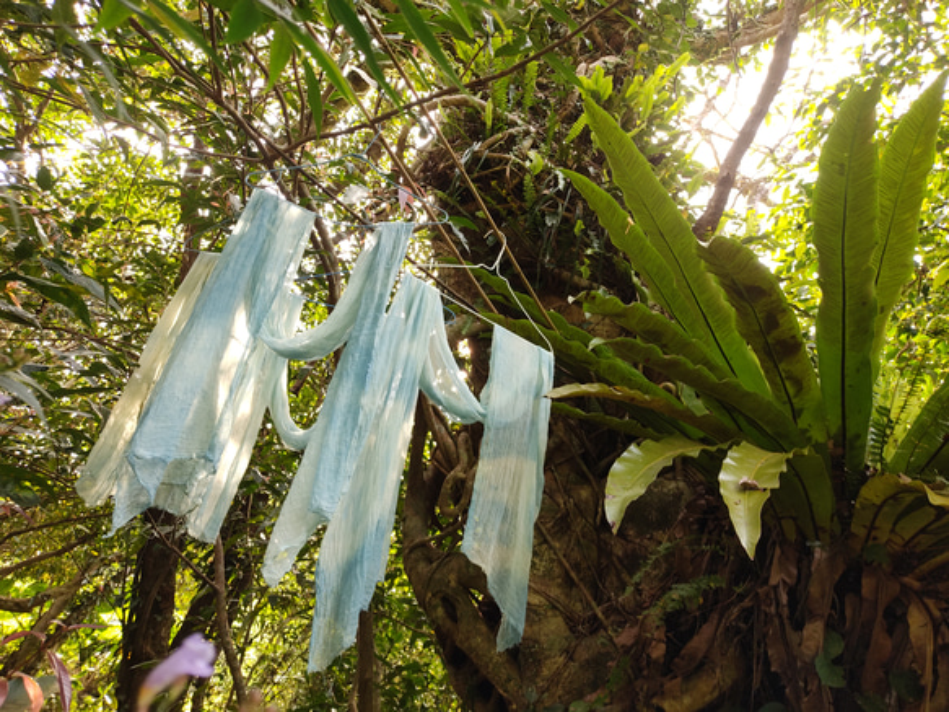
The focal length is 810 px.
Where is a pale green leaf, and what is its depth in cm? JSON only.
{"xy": [749, 487], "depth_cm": 146.6}
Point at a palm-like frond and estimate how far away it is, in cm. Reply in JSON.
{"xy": [847, 271], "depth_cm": 154.5}
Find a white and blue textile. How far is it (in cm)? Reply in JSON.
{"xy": [204, 377], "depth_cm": 151.3}
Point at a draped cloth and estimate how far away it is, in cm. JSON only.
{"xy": [381, 465], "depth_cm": 155.7}
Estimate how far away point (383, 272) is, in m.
1.656
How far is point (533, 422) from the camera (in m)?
1.759
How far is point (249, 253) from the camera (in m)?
1.635
